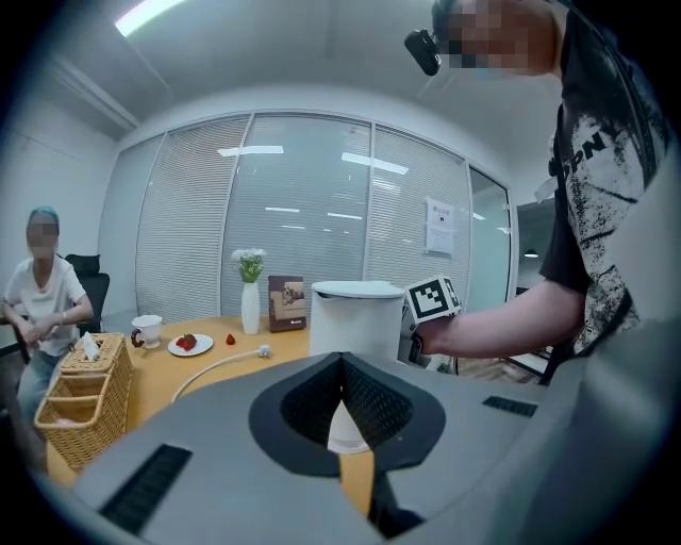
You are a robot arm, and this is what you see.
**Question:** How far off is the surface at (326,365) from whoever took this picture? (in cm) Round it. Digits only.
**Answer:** 9

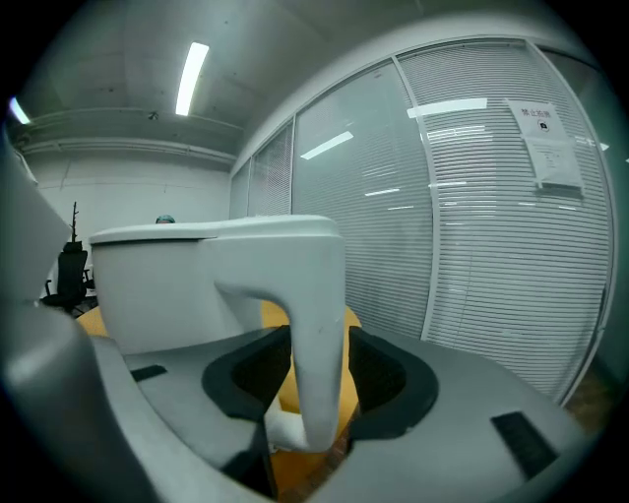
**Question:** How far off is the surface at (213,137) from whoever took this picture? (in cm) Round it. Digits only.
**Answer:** 238

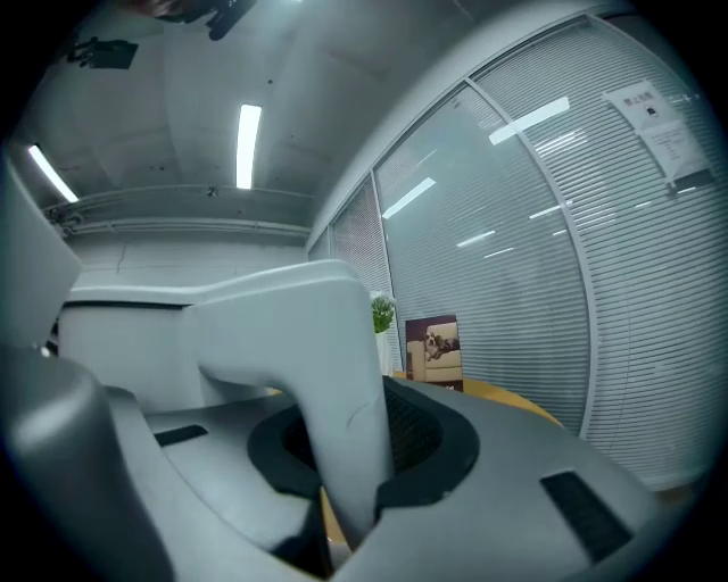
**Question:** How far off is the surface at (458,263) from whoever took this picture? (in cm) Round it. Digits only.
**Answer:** 84

